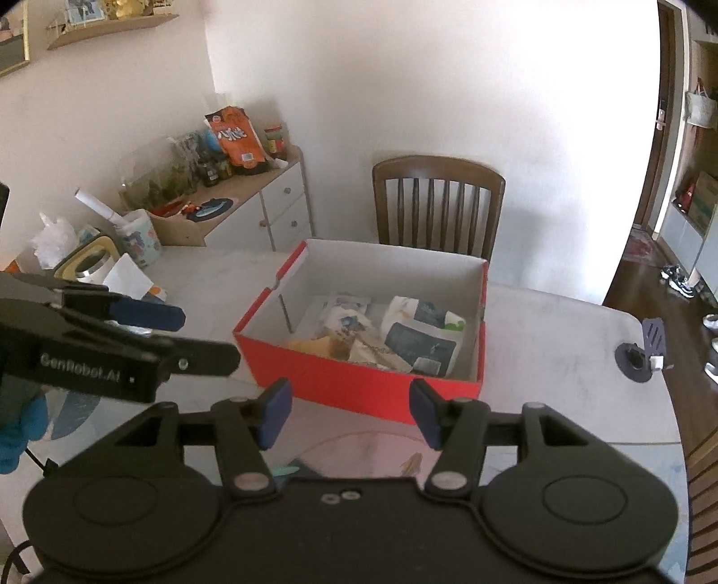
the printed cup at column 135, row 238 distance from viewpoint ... 67 centimetres
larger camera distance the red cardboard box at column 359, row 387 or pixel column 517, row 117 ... Pixel column 517, row 117
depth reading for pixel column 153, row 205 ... 83 centimetres
